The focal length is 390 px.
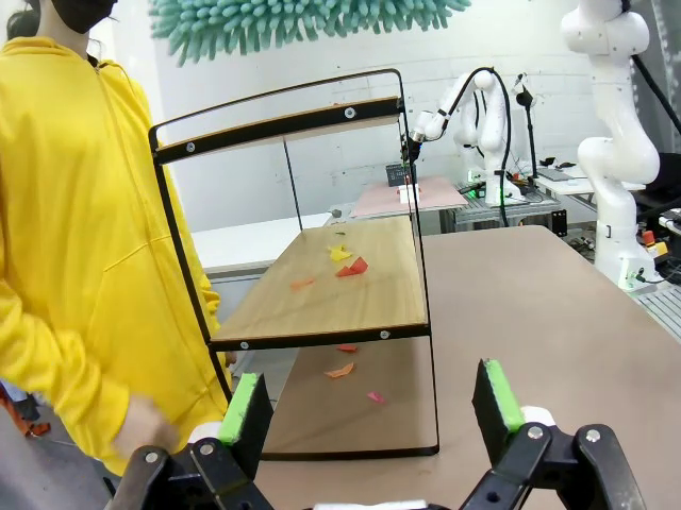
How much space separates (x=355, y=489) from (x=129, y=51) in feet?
7.18

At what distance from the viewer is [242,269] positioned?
3.903 ft

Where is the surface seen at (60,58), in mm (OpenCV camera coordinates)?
(-372, -268, 361)

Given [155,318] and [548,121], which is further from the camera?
[548,121]

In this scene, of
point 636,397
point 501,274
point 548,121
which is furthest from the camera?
point 548,121

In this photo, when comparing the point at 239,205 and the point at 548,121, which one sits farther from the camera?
the point at 548,121

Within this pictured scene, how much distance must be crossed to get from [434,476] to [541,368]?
0.22m

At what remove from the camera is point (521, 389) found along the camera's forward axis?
1.396 ft

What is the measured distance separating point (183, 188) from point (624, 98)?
1.96 m

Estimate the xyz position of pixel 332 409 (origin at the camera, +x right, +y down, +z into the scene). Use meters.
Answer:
(-0.010, 0.188, 0.462)

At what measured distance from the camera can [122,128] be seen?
1.565 feet

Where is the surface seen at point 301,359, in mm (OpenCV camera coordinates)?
(-61, 154, 586)

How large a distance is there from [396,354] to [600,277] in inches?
18.07

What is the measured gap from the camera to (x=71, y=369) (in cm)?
35.1

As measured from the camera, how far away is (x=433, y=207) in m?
1.88

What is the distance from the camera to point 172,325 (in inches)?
20.67

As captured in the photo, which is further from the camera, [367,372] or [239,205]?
[239,205]

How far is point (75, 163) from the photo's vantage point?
0.38 metres

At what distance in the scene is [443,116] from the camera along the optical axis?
184.0 centimetres

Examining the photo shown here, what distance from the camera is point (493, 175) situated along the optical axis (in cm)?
187.9

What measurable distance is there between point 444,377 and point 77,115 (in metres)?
0.59

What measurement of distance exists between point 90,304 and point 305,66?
3.44 meters

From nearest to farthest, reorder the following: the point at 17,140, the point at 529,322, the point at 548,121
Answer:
the point at 17,140 < the point at 529,322 < the point at 548,121
